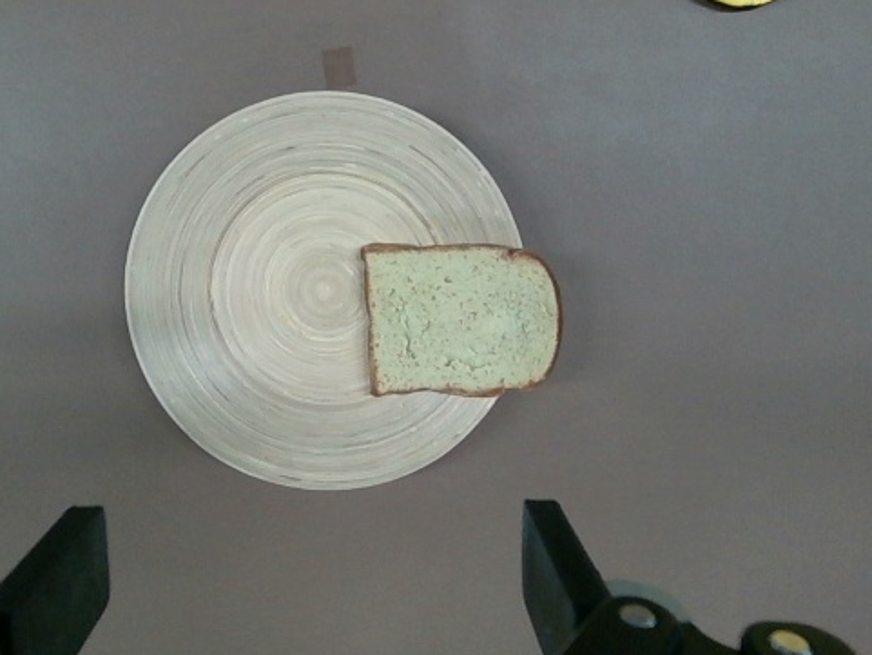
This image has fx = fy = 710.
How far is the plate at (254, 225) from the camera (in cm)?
53.8
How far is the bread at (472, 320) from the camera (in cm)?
51.8
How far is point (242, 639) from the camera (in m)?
0.586
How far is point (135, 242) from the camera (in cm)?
52.4
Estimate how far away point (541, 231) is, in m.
0.550
